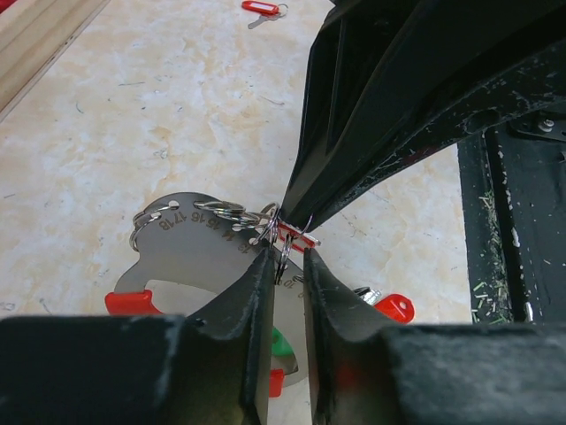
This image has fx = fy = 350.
**Question:** i need the depth for the spot at 126,137
**Answer:** 12.0 inches

**Question:** Please give distance of the spot at 381,49 from the spot at 263,157.
**Answer:** 7.7 inches

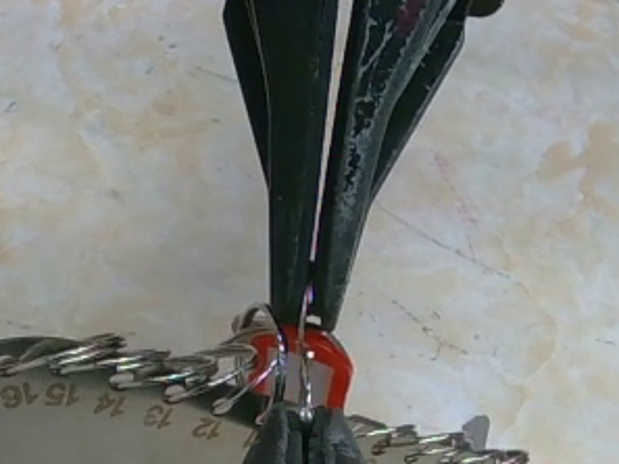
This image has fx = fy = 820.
**Question:** i need the depth for the spot at 444,346
**Answer:** 10.9 inches

**Question:** Please give distance of the spot at 522,152 from the spot at 488,186.
**Answer:** 1.1 inches

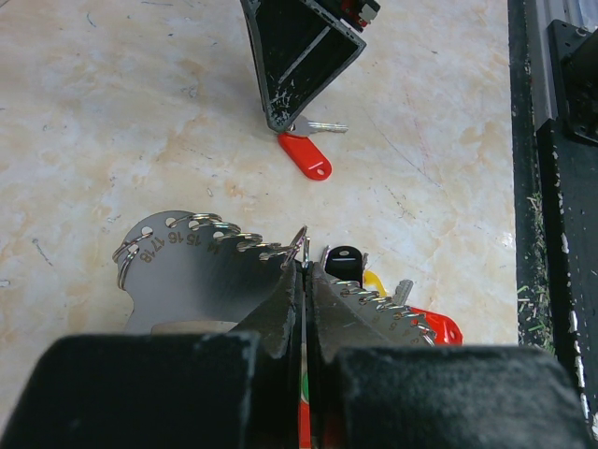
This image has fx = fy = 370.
**Question:** i need the depth for the spot at 511,419
**Answer:** 1.2 inches

**Question:** Please give distance of the spot at 56,114 from the spot at 546,255.
**Answer:** 14.7 inches

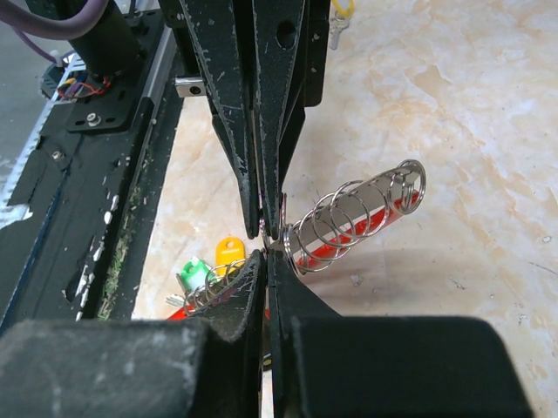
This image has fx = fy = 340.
**Question:** i need the depth for the spot at 455,206
**Answer:** 9.8 inches

**Question:** Please give distance of the spot at 455,206 from the spot at 548,247.
**Answer:** 2.4 inches

